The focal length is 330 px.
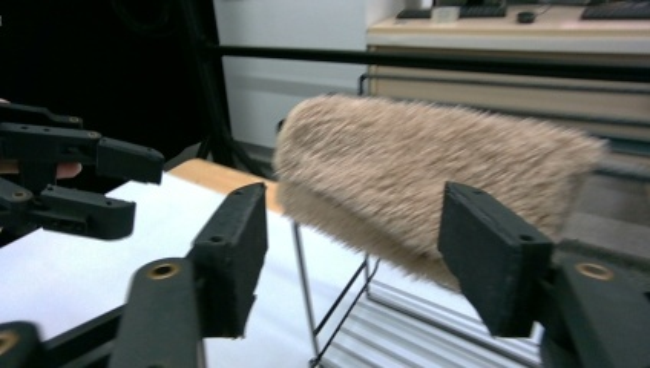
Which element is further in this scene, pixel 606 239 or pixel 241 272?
pixel 606 239

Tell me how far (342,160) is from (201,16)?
1540mm

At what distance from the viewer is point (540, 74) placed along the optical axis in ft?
2.81

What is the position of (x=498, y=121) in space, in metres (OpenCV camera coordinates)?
(0.075, -0.027, 0.142)

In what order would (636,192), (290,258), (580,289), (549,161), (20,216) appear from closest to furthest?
(580,289) → (549,161) → (20,216) → (290,258) → (636,192)

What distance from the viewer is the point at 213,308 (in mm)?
72

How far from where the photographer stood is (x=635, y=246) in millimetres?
1221

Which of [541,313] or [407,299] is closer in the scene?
[541,313]

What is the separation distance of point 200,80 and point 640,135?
169.0 centimetres

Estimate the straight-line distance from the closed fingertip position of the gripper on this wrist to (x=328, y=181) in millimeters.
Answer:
58

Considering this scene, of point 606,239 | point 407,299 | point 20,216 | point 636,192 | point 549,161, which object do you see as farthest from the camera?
point 636,192

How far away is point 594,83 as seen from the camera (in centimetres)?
106.7

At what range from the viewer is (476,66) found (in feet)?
3.05

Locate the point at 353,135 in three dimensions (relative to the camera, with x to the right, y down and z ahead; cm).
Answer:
(1.5, -2.4, 16.8)

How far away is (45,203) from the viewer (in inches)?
6.60

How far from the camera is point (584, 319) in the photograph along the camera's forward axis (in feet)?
0.17

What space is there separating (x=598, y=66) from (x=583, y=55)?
1.019 feet

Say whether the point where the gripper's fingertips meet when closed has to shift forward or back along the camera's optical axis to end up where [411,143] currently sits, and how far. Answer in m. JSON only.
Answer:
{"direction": "forward", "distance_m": 0.045}

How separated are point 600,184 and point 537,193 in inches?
73.85

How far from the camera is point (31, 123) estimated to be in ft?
0.70

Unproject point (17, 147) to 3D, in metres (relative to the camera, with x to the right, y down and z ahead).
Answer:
(-0.186, -0.022, 0.201)

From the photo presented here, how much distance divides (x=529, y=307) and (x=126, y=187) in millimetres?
737

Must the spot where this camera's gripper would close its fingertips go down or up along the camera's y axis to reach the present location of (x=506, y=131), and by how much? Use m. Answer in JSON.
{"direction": "up", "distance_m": 0.029}

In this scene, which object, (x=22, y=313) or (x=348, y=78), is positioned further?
(x=348, y=78)

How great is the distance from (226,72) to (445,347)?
1888 millimetres

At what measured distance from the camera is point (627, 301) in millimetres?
55

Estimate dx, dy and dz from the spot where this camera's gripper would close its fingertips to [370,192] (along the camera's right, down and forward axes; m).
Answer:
(0.013, -0.002, 0.047)
